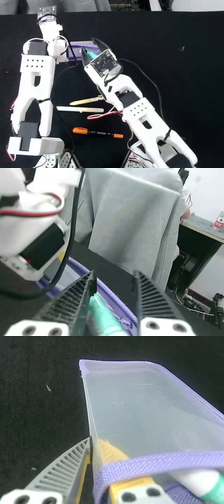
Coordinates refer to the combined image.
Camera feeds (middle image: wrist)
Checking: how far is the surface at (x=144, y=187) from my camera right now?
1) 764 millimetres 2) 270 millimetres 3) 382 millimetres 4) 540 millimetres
4
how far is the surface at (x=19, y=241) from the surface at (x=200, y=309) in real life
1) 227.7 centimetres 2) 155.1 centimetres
2
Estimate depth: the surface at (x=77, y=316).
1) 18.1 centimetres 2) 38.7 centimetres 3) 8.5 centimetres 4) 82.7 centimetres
3
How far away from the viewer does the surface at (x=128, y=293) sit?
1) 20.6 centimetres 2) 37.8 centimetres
2
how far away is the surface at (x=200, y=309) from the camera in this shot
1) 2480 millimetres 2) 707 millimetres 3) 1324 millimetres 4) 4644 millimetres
3
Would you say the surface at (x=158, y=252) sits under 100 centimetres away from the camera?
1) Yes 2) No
1
